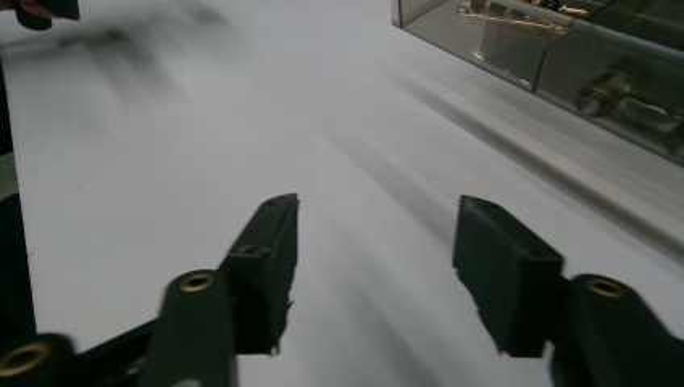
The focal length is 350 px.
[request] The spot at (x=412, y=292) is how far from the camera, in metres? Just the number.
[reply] 0.151
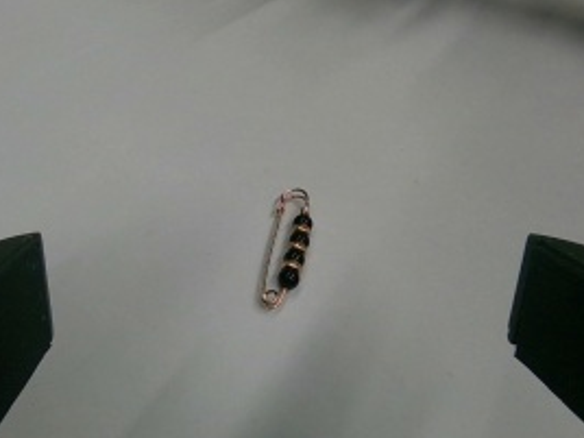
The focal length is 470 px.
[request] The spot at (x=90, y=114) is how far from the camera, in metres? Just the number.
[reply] 0.199
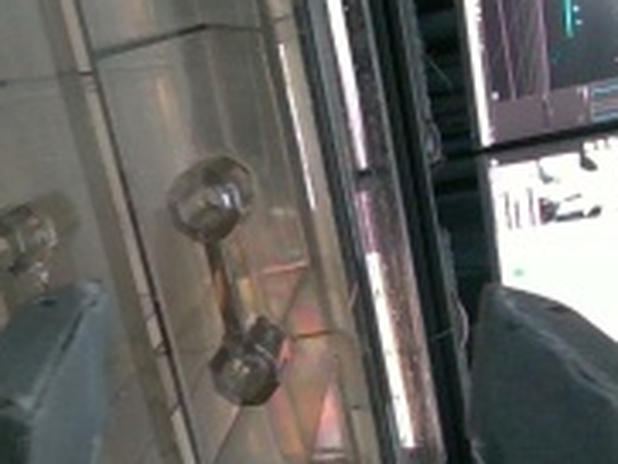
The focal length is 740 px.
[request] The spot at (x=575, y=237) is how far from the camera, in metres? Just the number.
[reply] 1.460
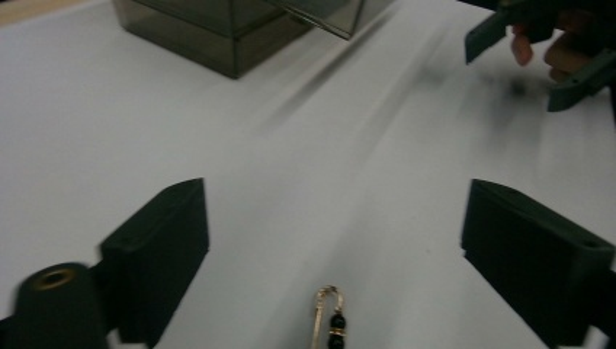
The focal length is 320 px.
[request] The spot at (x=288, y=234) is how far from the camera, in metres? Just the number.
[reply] 0.173
